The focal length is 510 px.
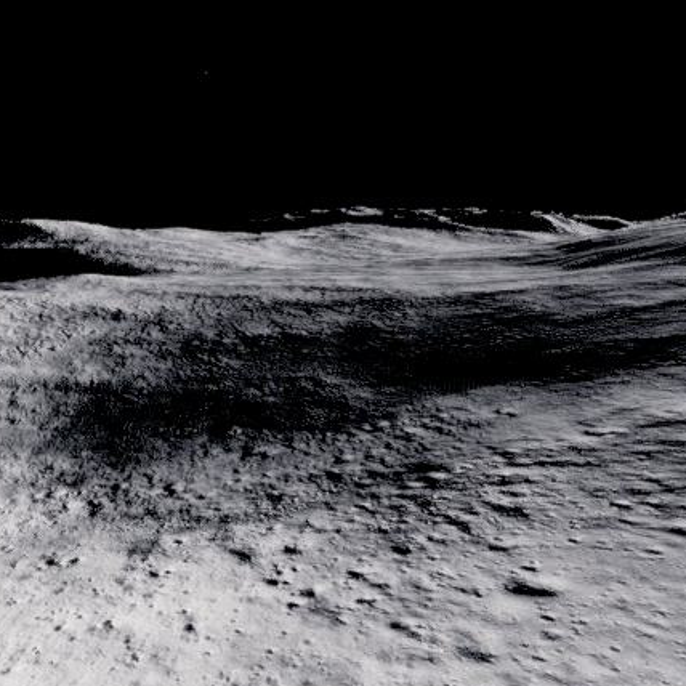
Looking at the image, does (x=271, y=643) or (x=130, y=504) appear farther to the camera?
(x=130, y=504)

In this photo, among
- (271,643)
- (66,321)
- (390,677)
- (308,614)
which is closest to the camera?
(390,677)

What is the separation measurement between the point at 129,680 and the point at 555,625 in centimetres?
1043

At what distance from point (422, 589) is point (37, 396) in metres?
52.3

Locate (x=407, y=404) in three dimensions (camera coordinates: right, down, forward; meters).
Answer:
(5.54, 5.26, 41.84)

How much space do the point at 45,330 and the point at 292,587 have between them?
7017cm

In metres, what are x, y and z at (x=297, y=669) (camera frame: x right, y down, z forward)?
(-1.04, 7.76, 11.78)

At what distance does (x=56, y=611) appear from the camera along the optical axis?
18.0m

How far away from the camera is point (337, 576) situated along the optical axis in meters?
16.9

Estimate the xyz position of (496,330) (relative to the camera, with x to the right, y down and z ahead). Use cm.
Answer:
(1718, -114, 5571)

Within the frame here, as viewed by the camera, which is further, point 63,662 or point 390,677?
point 63,662

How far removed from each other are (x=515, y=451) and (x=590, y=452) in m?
4.08

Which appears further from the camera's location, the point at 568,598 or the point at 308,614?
the point at 308,614

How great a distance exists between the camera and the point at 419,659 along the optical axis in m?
11.2

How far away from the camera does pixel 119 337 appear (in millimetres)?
73386

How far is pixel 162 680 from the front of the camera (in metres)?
12.3

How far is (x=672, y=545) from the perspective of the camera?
1385cm

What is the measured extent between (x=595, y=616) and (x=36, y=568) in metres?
23.4

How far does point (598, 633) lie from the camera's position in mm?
10696

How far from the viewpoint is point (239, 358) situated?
208 ft

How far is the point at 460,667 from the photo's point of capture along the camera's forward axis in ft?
34.7

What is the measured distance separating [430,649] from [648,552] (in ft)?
24.0

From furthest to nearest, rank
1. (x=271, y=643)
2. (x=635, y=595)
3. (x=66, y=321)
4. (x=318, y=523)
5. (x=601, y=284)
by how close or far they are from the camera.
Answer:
(x=66, y=321) → (x=601, y=284) → (x=318, y=523) → (x=271, y=643) → (x=635, y=595)
